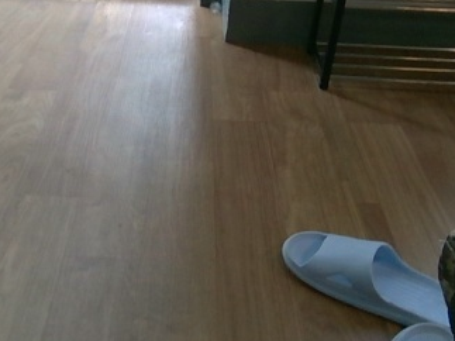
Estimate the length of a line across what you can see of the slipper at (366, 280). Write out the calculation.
Actual size ≈ 8.5 cm
Edges: (357, 306), (381, 242)
Size in pixels = sqrt((381 - 357)^2 + (306 - 242)^2) = 68 px
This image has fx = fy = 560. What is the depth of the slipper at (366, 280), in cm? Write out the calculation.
Distance = focal length * actual size / size in pixels = 560 * 8.5 / 68 = 70.0 cm
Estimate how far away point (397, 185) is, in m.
0.914
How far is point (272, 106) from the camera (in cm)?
113.2
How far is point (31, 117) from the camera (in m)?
1.079
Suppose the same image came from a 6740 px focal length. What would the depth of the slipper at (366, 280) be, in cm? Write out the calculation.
Distance = focal length * actual size / size in pixels = 6740 * 8.5 / 68 = 842.5 cm
